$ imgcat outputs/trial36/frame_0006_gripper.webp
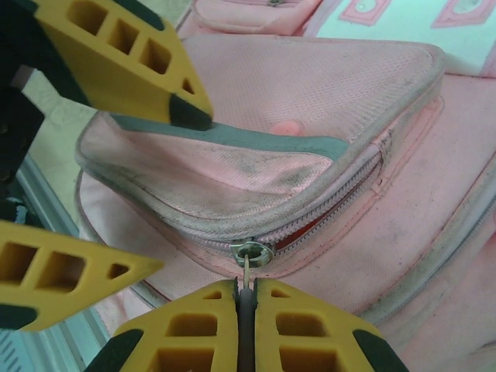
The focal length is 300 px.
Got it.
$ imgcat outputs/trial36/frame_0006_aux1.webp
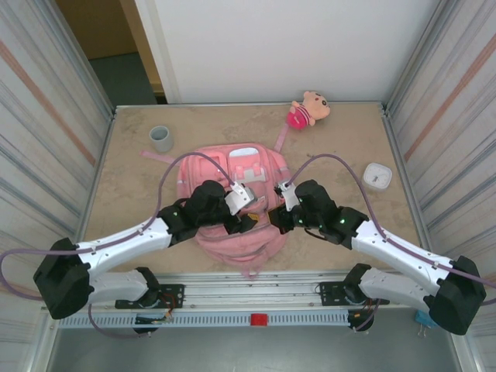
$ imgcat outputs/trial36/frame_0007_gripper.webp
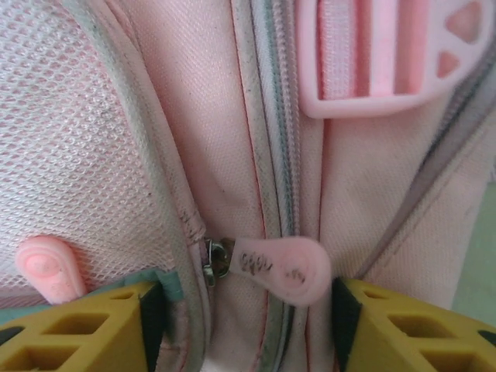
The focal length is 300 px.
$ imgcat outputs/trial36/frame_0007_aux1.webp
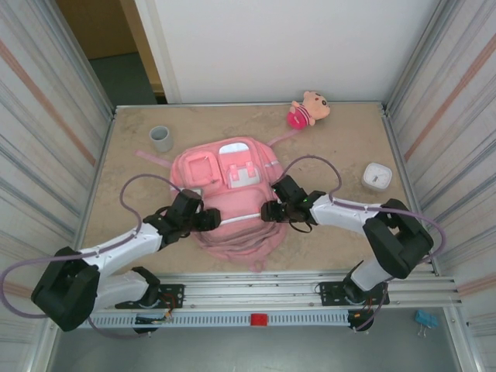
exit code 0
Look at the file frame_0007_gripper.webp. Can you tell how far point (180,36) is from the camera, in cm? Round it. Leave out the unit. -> 8
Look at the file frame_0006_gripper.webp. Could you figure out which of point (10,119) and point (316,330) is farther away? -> point (10,119)
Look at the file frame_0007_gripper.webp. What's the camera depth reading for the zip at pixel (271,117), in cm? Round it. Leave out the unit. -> 7
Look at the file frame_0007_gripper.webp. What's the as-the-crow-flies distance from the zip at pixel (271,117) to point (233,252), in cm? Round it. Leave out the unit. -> 4
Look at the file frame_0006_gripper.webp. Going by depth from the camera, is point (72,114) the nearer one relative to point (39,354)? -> nope
